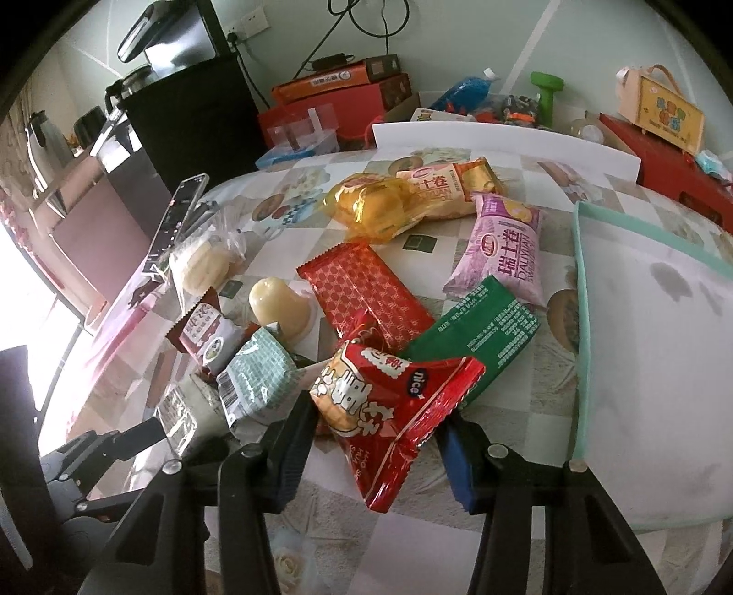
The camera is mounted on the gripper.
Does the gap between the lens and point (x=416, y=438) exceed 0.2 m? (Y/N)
N.
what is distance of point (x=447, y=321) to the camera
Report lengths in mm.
136 mm or so.
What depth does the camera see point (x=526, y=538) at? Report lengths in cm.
4.1 cm from the camera.
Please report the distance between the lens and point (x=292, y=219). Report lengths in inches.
Close to 11.1 in.
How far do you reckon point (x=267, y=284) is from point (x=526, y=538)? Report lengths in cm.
Close to 18.0 cm.
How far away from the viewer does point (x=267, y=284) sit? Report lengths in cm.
About 17.2 cm.
